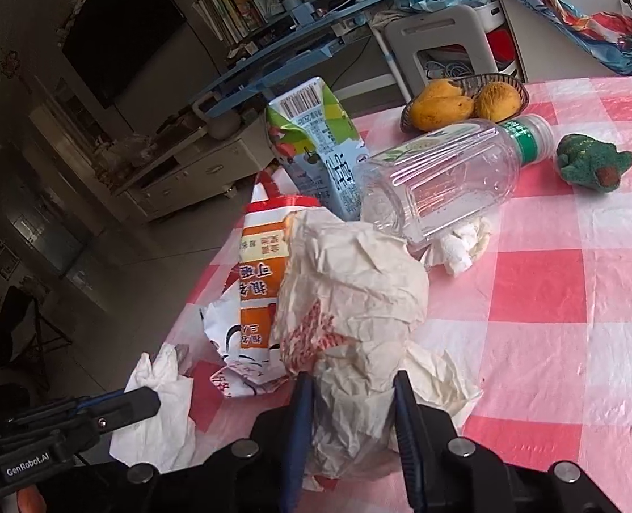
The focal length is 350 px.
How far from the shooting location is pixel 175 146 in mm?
1736

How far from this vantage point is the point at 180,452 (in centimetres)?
16.8

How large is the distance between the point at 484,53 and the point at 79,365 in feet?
8.178

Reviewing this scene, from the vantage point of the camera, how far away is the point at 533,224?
0.650 ft

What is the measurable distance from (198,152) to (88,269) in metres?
2.528

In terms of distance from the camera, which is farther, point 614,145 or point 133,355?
point 133,355

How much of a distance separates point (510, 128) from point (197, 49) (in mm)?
1919

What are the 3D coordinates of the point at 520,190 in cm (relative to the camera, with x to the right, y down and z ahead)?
(14.9, -5.3, 22.4)

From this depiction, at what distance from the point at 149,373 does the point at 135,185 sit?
247.7cm

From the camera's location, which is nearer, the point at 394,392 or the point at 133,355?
the point at 394,392

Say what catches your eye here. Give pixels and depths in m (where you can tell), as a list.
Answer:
- green toy (592, 161): 0.174 m
- juice carton (319, 156): 0.241 m
- empty clear plastic bottle (444, 178)

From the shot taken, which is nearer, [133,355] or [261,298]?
[261,298]

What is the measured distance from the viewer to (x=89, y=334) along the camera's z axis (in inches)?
76.10

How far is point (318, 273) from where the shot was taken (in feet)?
0.439

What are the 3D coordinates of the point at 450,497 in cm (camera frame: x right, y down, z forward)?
(2.8, 5.1, 5.7)

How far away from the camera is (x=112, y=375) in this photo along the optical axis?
1.355 meters

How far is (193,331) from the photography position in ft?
1.033

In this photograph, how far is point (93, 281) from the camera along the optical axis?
276.0cm
